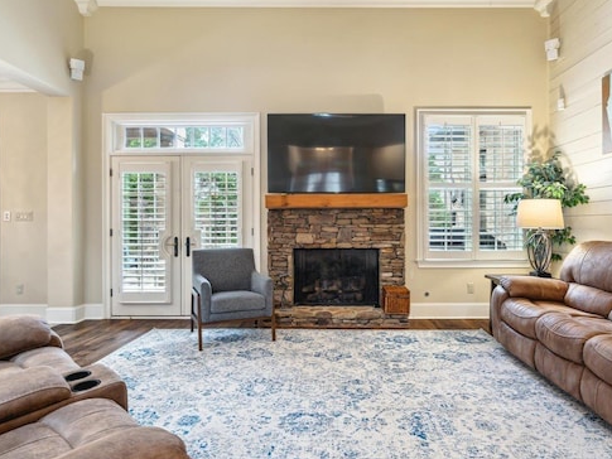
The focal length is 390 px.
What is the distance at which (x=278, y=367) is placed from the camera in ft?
10.9

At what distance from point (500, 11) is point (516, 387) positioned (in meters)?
4.46

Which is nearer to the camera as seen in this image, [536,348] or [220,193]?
[536,348]

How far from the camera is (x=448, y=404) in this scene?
2577 millimetres

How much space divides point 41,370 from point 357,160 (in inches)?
145

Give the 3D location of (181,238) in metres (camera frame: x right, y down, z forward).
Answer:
(-1.57, 0.12, 5.07)

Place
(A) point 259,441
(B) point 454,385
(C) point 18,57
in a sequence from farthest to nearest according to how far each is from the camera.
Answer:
(C) point 18,57, (B) point 454,385, (A) point 259,441

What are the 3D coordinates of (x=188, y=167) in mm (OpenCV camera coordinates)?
(-1471, -795, 5050)

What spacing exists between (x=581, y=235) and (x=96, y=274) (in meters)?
5.80

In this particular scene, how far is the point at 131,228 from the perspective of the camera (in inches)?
201

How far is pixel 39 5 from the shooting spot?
4366 mm

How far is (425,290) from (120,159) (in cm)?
423

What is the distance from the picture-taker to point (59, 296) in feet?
16.4

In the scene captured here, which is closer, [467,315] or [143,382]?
[143,382]

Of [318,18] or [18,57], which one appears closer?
[18,57]

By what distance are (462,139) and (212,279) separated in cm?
349

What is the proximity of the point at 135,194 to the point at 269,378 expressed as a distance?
3.20m

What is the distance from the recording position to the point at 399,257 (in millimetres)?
4744

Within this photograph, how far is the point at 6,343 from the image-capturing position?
222 centimetres

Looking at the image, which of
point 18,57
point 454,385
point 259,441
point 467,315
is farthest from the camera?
point 467,315

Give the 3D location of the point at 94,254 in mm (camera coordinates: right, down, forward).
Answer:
(-2684, 310, 5178)

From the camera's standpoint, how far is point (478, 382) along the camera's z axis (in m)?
2.90

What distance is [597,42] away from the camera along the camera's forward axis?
3791 mm
